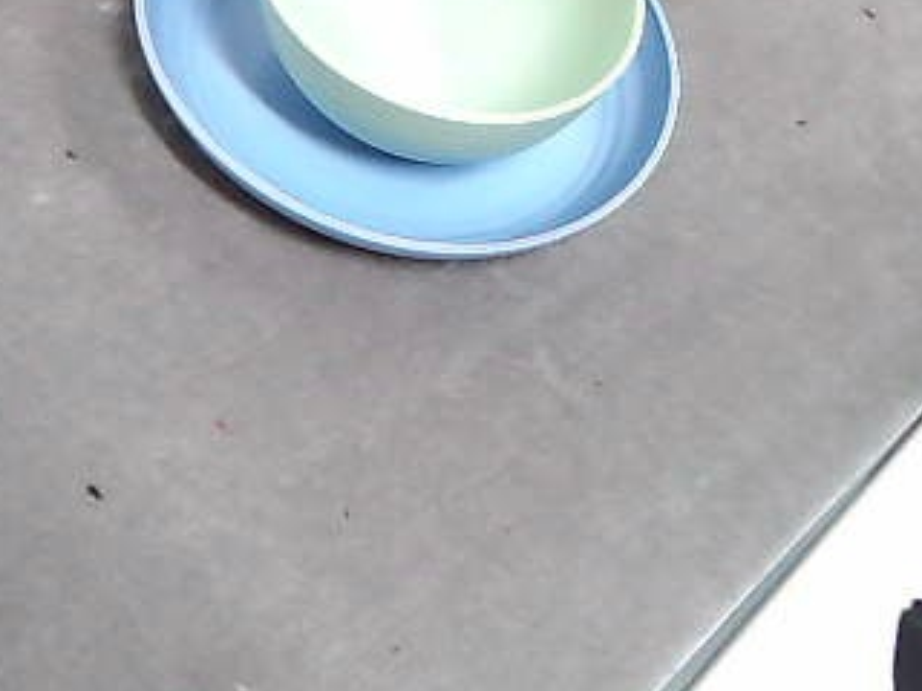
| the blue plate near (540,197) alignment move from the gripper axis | right 4 cm, down 5 cm |
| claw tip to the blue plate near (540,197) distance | 35 cm |
